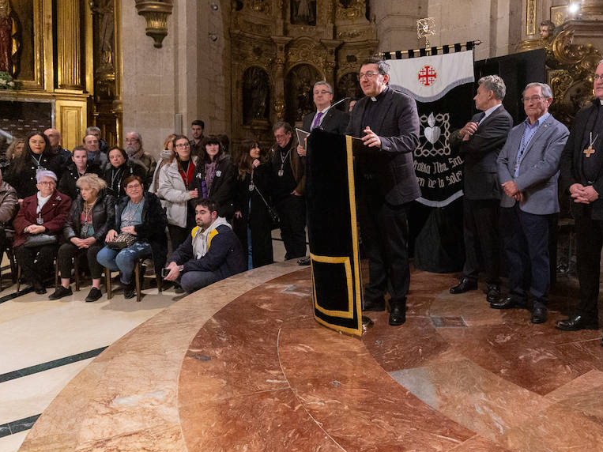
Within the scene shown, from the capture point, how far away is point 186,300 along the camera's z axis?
13.0 feet

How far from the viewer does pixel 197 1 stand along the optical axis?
9263 millimetres

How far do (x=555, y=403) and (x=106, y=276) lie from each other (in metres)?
4.26

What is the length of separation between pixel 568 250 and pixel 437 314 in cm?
205

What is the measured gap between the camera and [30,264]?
570cm

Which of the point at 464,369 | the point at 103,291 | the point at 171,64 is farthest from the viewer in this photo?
the point at 171,64

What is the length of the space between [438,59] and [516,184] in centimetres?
223

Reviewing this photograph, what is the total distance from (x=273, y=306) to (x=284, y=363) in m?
0.98

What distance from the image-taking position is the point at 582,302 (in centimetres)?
317

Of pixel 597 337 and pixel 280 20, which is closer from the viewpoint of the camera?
pixel 597 337

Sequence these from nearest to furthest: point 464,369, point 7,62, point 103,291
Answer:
point 464,369
point 103,291
point 7,62

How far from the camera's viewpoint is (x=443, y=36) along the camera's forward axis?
6904 millimetres

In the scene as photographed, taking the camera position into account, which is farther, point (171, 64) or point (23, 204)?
point (171, 64)

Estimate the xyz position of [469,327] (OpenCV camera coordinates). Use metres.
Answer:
(0.97, 0.58, 3.23)

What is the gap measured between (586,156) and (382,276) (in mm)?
1411

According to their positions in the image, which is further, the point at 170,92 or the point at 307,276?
the point at 170,92

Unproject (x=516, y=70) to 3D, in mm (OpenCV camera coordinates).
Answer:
(1927, -1390, 4888)

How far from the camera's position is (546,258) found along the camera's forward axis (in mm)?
3372

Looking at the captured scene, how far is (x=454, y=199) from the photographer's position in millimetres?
4884

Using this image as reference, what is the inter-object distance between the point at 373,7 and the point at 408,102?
10.6 metres

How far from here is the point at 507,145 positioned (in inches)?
141

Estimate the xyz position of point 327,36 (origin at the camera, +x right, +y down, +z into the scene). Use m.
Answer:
(0.63, -4.40, 13.02)

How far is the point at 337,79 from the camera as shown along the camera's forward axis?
43.2 feet
